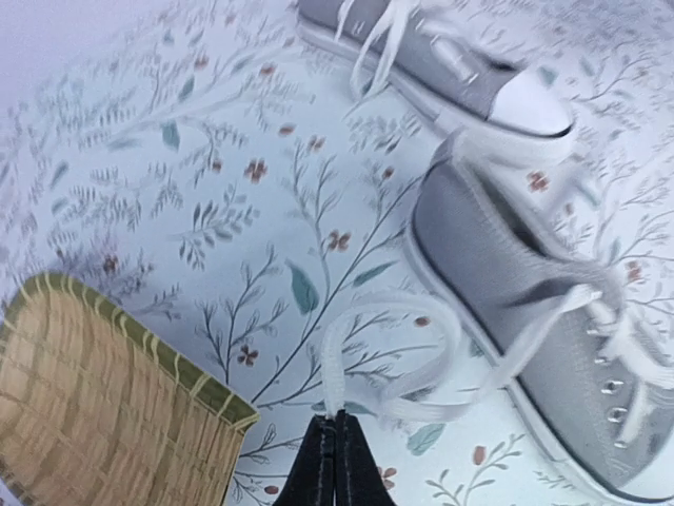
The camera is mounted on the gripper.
Is the spot at pixel (331, 277) at a shallower depth than the spot at pixel (368, 96)? Answer in JSON. -> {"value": true}
So how far away from us is the spot at pixel (543, 355) in this picture (cm)? Answer in JSON. -> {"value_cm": 14.4}
Estimate the distance between the camera and the spot at pixel (176, 33). Answer in cm. Answer in JSON. -> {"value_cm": 32.5}
What's the camera depth reading for the spot at pixel (395, 64) (cm)? Answer in JSON. -> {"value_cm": 22.9}
Find the distance between the spot at pixel (522, 295) and the camera. Answer in cm. Answer in JSON. -> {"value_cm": 14.6}
